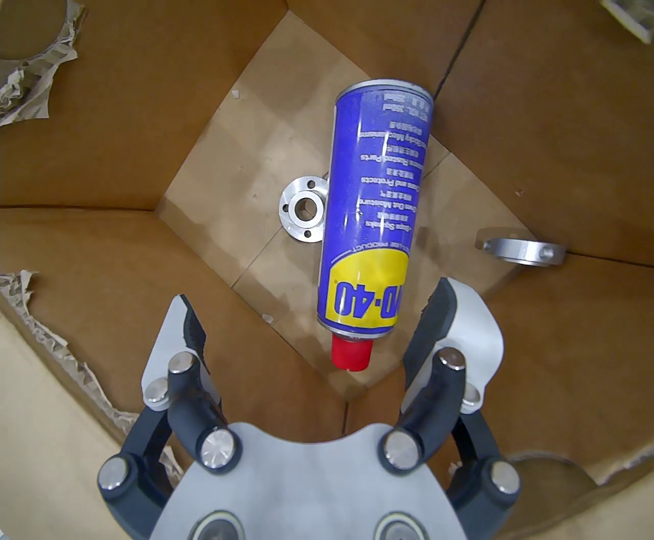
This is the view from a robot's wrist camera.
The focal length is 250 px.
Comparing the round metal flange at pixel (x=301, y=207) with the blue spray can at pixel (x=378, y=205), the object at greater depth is the round metal flange.
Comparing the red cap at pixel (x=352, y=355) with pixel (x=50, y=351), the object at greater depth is the red cap at pixel (x=352, y=355).
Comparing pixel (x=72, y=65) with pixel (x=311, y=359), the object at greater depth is pixel (x=311, y=359).
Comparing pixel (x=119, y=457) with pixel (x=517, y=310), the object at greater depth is pixel (x=517, y=310).
